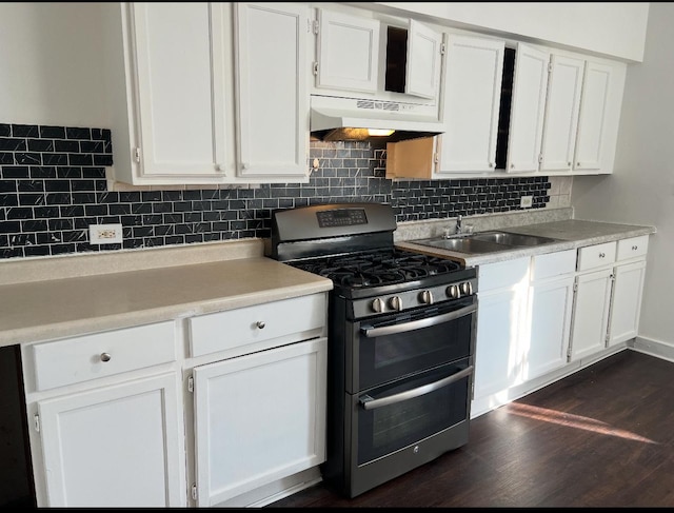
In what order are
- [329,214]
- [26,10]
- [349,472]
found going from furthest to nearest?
[329,214] > [349,472] > [26,10]

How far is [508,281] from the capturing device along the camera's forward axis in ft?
9.25

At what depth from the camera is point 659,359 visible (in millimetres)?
3818

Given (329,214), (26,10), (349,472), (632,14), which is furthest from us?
(632,14)

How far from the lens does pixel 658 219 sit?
3768mm

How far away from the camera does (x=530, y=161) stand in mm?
3270

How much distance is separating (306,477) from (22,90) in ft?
6.40

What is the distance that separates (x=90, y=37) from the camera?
2051 millimetres

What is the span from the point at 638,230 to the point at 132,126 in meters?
3.39

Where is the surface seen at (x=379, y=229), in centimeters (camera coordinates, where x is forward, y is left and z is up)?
(284, -23, 15)

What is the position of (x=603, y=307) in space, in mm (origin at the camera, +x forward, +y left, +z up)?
(3547, -1808, -342)

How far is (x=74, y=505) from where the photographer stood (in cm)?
165

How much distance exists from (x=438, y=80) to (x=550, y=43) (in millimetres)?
972

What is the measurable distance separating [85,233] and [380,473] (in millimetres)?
1603

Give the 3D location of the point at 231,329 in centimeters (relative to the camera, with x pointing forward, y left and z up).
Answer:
(189, 38, -26)

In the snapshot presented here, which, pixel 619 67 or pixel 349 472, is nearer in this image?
pixel 349 472

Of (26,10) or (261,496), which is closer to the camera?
(26,10)

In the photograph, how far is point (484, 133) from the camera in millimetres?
2949

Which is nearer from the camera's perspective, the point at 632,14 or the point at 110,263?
the point at 110,263

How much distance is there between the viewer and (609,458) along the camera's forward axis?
2.55 meters

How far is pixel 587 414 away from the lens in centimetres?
299

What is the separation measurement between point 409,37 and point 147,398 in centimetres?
190

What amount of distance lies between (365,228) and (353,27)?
98 cm
